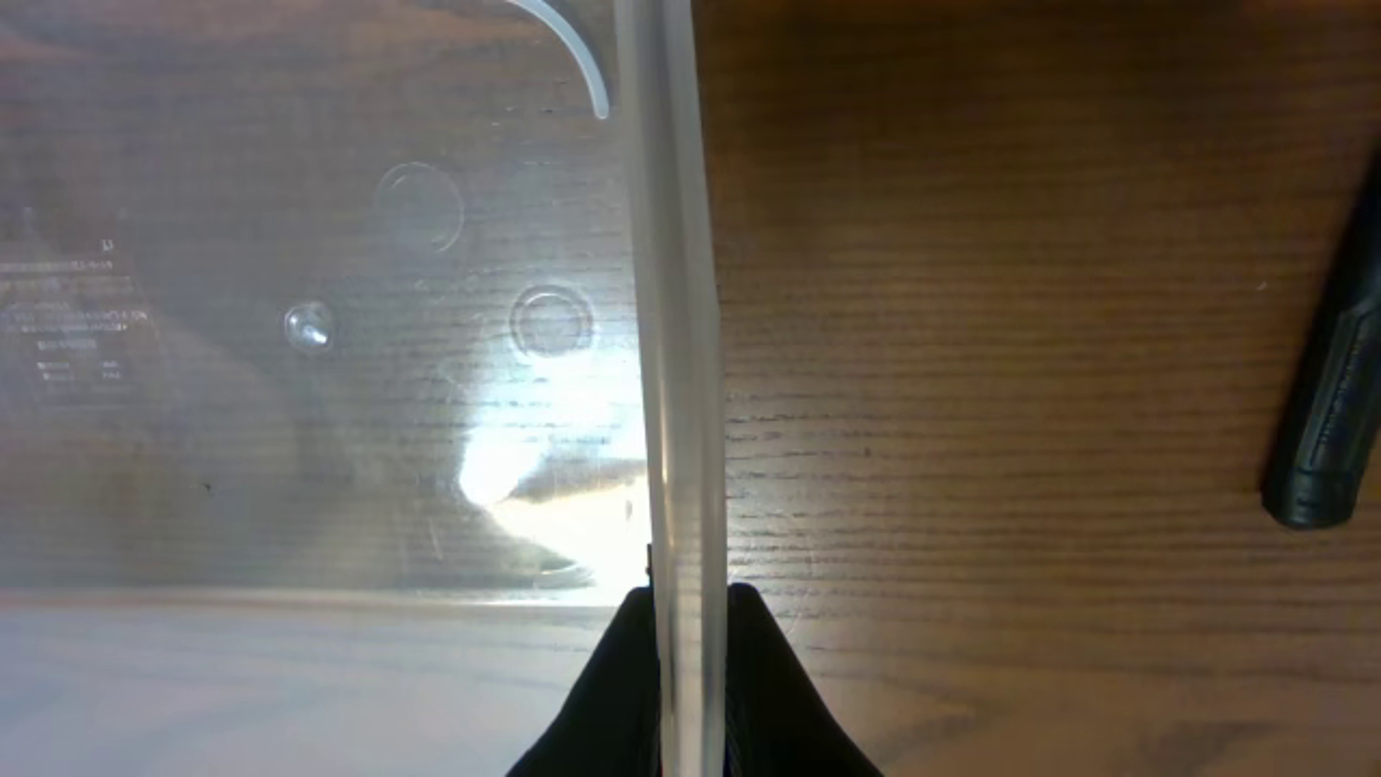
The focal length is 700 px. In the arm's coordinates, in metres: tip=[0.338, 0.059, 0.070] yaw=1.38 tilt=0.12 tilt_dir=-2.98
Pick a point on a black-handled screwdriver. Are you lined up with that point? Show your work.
Black-handled screwdriver: at (1325, 434)
Going straight down, the gripper lands at: (700, 424)
Offset right in the image ~ 0.141 m
Offset up in the image ~ 0.005 m
Image right, in the arm's axes = (cos(yaw), sin(yaw)) = (cos(1.38), sin(1.38)) = (0.190, 0.982)
Image up, in the arm's axes = (-sin(yaw), cos(yaw)) = (-0.982, 0.190)
Move = offset right * image right + offset up * image up = 0.141 * (0.190, 0.982) + 0.005 * (-0.982, 0.190) = (0.022, 0.139) m
Target = tip + move = (0.338, 0.059) + (0.022, 0.139) = (0.360, 0.198) m
Distance to move = sqrt(0.022**2 + 0.139**2) = 0.141 m
Lined up (within 0.02 m)? 0.141 >= 0.02, so no
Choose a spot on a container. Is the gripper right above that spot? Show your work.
Container: at (361, 450)
Going straight down, the gripper lands at: (700, 424)
Offset right in the image ~ -0.089 m
Offset up in the image ~ -0.010 m
Image right, in the arm's axes = (cos(yaw), sin(yaw)) = (cos(1.38), sin(1.38)) = (0.190, 0.982)
Image up, in the arm's axes = (-sin(yaw), cos(yaw)) = (-0.982, 0.190)
Move = offset right * image right + offset up * image up = -0.089 * (0.190, 0.982) + (-0.010) * (-0.982, 0.190) = (-0.007, -0.089) m
Target = tip + move = (0.338, 0.059) + (-0.007, -0.089) = (0.331, -0.030) m
Distance to move = sqrt((-0.007)**2 + (-0.089)**2) = 0.089 m
Lined up (within 0.02 m)? 0.089 >= 0.02, so no
